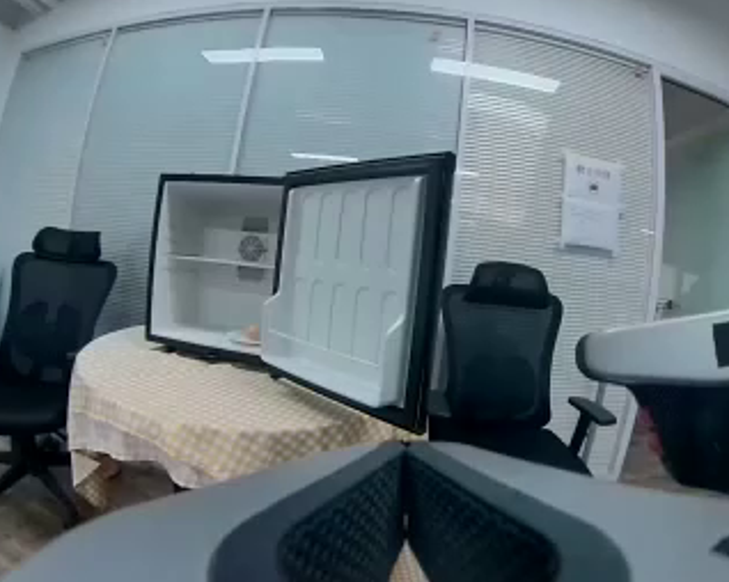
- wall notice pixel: (588, 198)
